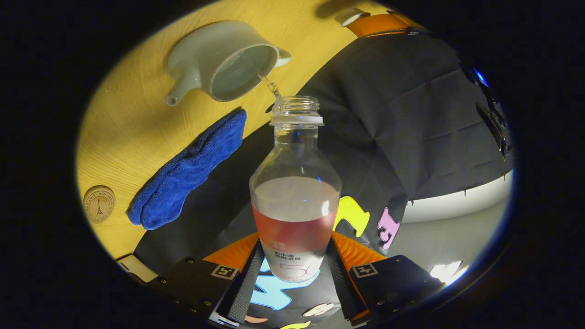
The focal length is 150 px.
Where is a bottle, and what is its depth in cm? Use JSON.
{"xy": [295, 181], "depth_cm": 7.2}
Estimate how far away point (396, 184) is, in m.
0.70
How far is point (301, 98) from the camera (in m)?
0.07
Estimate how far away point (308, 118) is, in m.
0.07
